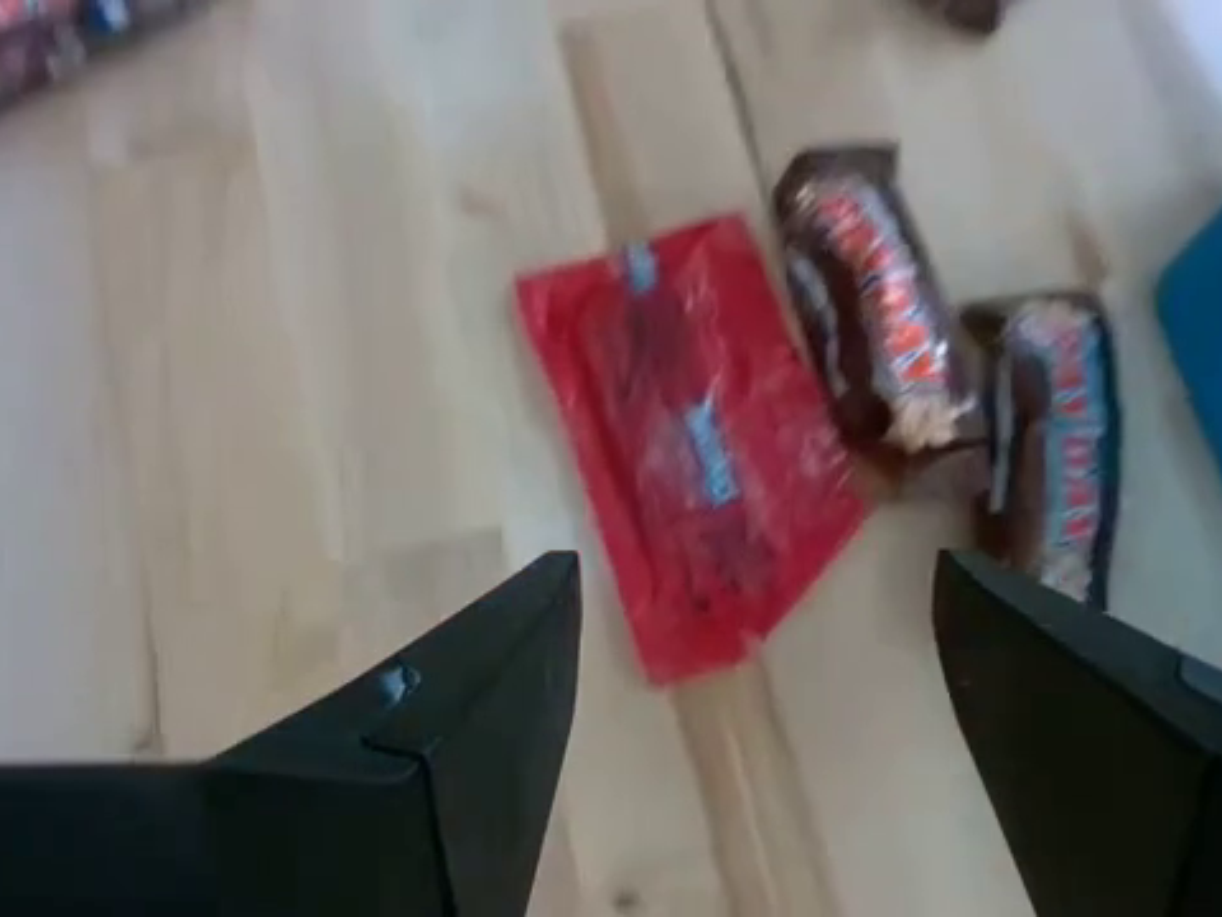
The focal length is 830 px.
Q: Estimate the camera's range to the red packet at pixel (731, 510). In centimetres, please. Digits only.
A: 20.1
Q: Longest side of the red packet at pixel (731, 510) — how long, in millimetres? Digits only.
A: 103
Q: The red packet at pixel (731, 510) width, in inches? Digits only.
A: 2.5
